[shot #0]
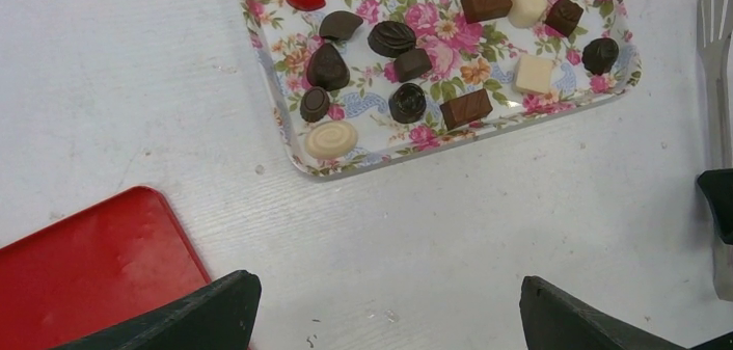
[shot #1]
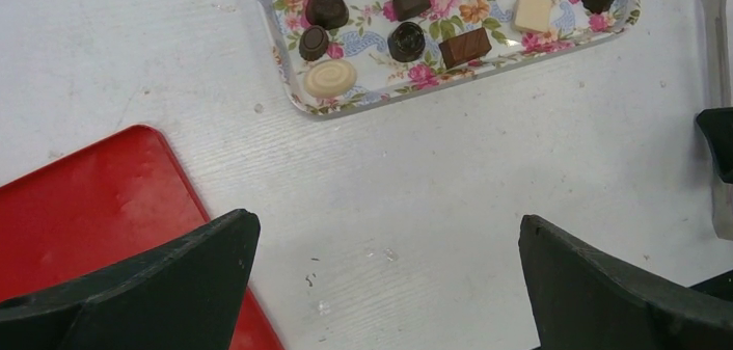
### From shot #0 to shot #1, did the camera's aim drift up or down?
Down

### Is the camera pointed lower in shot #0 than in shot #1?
No

